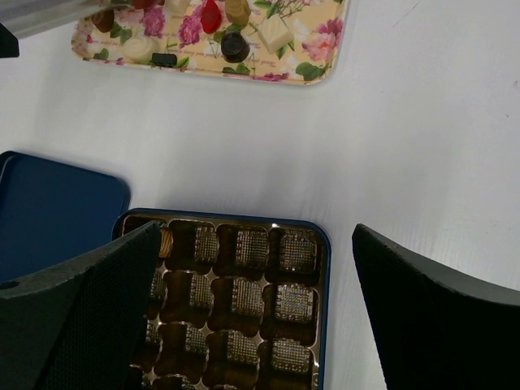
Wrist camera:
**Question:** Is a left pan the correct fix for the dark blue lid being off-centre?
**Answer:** yes

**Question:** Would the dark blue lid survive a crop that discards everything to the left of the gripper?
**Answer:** no

